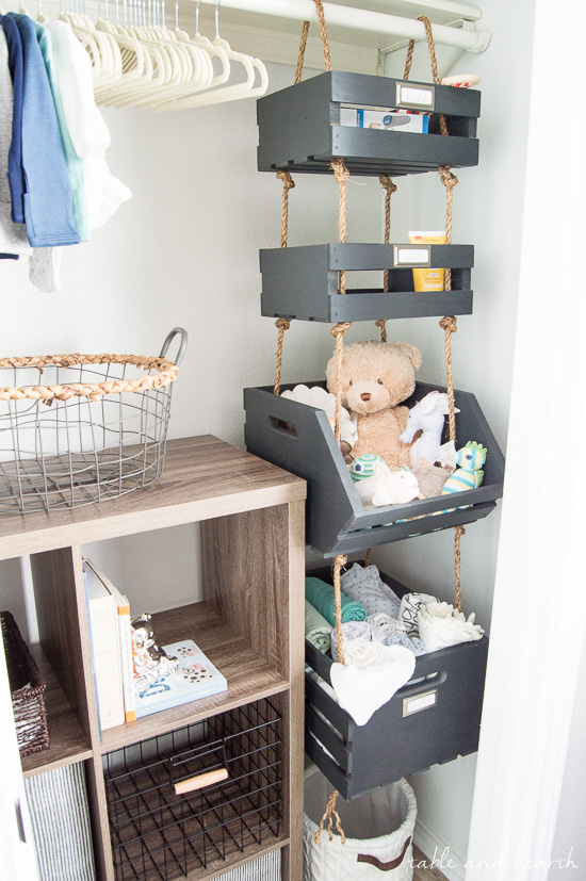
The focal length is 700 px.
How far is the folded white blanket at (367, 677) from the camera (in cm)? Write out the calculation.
Edge pixels: (340, 707), (402, 646)
Real size ≈ 15.7 cm
Apparent size = √((402 − 340)² + (707 − 646)²) = 87 px
Distance = focal length × real size / apparent size = 700 × 15.7 / 87 = 126.3 cm
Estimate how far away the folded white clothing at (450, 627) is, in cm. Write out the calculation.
Edge pixels: (418, 631), (484, 631)
Real size ≈ 12.9 cm
Apparent size = 484 − 418 = 66 px
Distance = focal length × real size / apparent size = 700 × 12.9 / 66 = 136.8 cm
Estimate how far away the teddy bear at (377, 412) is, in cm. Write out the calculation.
Edge pixels: (400, 342), (391, 469)
Real size ≈ 27.2 cm
Apparent size = √((400 − 391)² + (469 − 342)²) = 127 px
Distance = focal length × real size / apparent size = 700 × 27.2 / 127 = 149.9 cm
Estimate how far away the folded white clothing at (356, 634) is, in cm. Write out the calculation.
Edge pixels: (332, 658), (378, 630)
Real size ≈ 10.6 cm
Apparent size = √((378 − 332)² + (658 − 630)²) = 54 px
Distance = focal length × real size / apparent size = 700 × 10.6 / 54 = 137.4 cm
